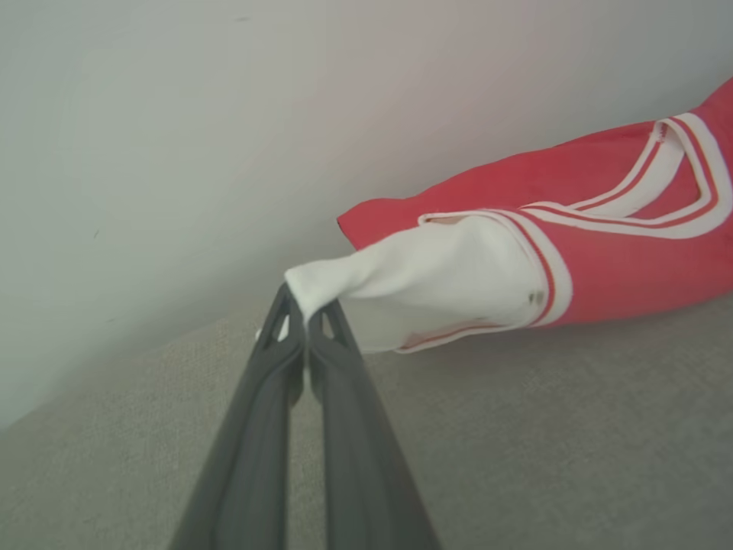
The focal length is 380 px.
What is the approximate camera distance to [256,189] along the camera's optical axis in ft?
1.230

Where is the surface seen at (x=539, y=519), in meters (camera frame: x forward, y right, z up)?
(0.172, 0.076, -0.108)

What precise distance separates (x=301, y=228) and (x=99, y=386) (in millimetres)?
248

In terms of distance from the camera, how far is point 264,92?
318mm

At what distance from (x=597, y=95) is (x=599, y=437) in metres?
0.389

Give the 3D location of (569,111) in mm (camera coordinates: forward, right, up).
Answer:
(428, 224, 181)

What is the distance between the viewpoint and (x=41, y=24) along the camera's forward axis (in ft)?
0.768

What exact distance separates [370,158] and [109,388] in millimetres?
320

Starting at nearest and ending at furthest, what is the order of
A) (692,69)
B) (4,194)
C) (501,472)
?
(501,472)
(4,194)
(692,69)

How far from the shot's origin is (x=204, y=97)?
0.996 ft

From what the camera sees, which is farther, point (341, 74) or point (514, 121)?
point (514, 121)

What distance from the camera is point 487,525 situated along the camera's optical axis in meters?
0.174

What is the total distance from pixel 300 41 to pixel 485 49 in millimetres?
176

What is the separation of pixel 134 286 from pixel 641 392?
0.458 meters

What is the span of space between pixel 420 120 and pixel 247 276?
0.262 metres

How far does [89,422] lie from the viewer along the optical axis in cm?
25.7

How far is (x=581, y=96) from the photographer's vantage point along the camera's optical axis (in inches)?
16.55

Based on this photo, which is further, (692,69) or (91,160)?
(692,69)

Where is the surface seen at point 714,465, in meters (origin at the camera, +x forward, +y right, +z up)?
(0.175, 0.154, -0.085)

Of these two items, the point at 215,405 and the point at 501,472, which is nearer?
the point at 501,472

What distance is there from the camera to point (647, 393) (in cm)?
20.2

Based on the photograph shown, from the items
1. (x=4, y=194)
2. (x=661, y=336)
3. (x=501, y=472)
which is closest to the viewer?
(x=501, y=472)

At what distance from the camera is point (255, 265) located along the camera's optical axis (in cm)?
43.9
